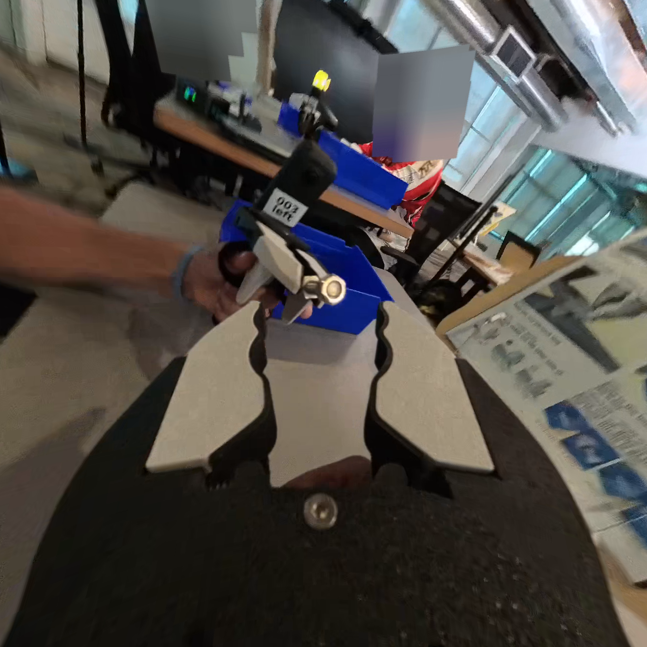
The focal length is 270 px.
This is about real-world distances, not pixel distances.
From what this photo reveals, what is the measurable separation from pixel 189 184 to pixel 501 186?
206.0 cm

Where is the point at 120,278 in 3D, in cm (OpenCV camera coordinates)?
(-23.1, -5.2, 30.9)

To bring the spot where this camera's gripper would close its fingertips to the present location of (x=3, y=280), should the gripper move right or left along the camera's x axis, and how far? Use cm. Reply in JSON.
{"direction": "left", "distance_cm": 35.4}

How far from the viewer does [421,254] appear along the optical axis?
1.584 m

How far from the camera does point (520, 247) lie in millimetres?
2374

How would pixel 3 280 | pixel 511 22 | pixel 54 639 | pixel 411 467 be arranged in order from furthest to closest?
pixel 511 22, pixel 3 280, pixel 411 467, pixel 54 639

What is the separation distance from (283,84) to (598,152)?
15.950 ft

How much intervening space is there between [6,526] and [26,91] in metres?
4.003

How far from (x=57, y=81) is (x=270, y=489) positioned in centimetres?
489.9

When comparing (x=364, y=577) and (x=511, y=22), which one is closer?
(x=364, y=577)

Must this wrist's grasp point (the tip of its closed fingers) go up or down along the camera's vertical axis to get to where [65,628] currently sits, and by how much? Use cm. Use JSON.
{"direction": "down", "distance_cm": 5.2}

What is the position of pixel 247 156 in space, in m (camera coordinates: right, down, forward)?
(-0.177, -0.388, 0.631)

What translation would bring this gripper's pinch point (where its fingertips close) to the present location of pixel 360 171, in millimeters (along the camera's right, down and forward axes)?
(115, -463, 700)

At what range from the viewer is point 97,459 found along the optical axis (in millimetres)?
61

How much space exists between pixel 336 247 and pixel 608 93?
197.48 inches

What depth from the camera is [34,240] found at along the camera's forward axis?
28.0cm

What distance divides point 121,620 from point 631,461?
0.391 meters

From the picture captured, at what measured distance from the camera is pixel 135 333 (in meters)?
0.323

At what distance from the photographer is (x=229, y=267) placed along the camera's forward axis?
9.13 inches

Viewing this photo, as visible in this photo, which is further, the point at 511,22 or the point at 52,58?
the point at 511,22

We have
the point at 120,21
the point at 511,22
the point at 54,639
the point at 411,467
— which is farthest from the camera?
the point at 511,22

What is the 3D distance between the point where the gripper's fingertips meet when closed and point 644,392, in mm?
353

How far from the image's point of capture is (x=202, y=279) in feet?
0.962

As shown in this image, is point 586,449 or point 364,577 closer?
point 364,577

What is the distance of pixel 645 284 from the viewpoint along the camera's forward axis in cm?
31.3

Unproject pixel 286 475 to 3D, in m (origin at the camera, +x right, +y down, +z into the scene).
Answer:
(-0.039, 0.160, 0.285)

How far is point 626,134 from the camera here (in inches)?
154.55
